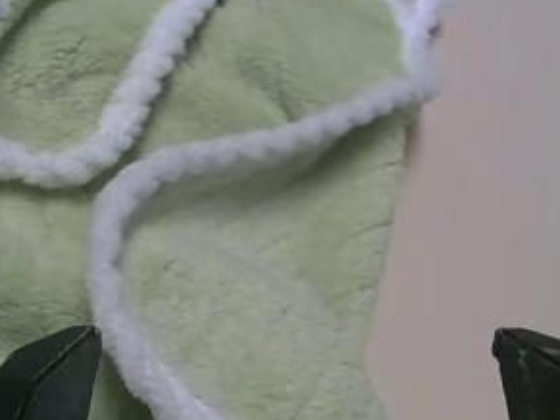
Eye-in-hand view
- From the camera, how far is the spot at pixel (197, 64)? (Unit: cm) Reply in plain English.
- The range from the camera to the spot at pixel (197, 64) is 20.6 cm.
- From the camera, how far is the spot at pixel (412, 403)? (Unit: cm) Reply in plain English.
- The range from the camera to the spot at pixel (412, 403) is 21.0 cm.
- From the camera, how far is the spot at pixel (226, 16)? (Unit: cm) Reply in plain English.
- The range from the camera to the spot at pixel (226, 16) is 21.9 cm.
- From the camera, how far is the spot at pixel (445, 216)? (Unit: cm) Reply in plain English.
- The range from the camera to the spot at pixel (445, 216) is 24.7 cm.
